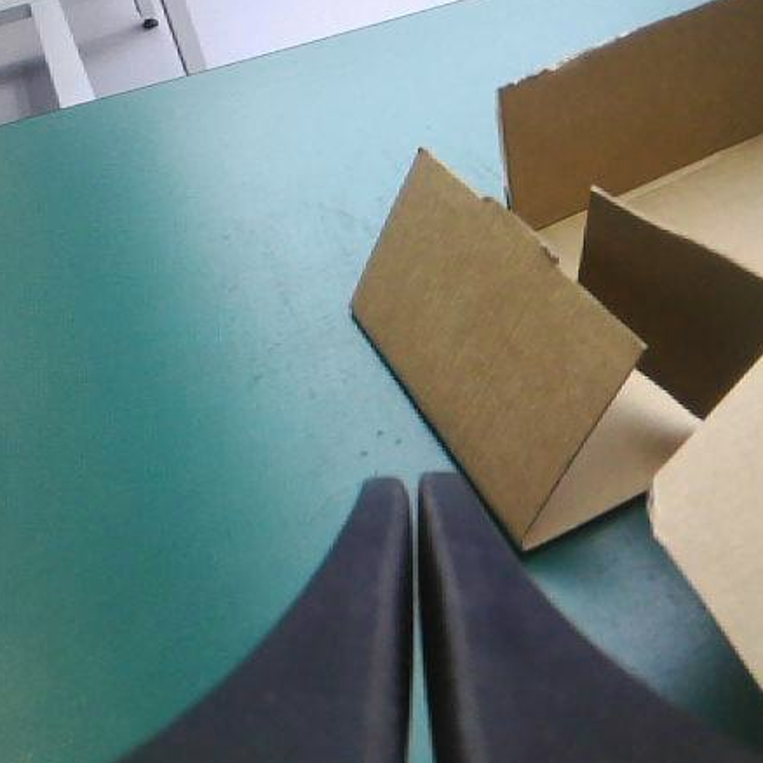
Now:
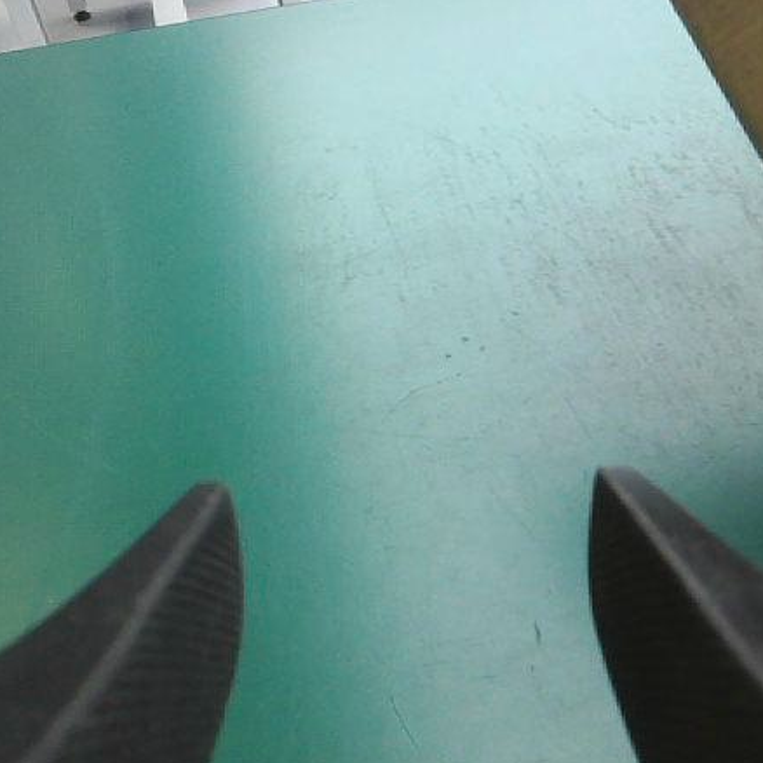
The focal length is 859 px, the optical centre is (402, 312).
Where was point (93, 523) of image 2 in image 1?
[6, 688]
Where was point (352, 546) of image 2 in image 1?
hidden
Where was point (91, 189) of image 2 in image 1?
out of view
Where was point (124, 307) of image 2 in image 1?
[24, 435]
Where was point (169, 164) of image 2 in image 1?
[63, 268]
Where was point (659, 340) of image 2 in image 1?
hidden
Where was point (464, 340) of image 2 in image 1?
[378, 434]
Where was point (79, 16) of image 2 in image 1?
out of view
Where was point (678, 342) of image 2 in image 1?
hidden
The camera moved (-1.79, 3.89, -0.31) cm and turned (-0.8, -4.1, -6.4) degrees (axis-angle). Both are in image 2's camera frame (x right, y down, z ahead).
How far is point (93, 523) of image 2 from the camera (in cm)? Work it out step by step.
In image 1: (6, 688)
Lens distortion: small
Without the rotation = (6, 688) rotated by (0.8, 4.1, 6.4) degrees = (43, 621)
Disparity in y = 621 - 523 = 98 px
Pixels from centre = 621 - 312 = 309 px
Depth = (focal length * move down - pixels from centre * move ahead) / disparity = (859 * 3.89 - 309 * (-0.31)) / 98 = (3341.51 - (-95.79)) / 98 = 3437.3 / 98 = 35.1 cm
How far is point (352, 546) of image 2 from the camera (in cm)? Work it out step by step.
In image 1: hidden, so can't triangulate
Estimated depth: about 33.7 cm
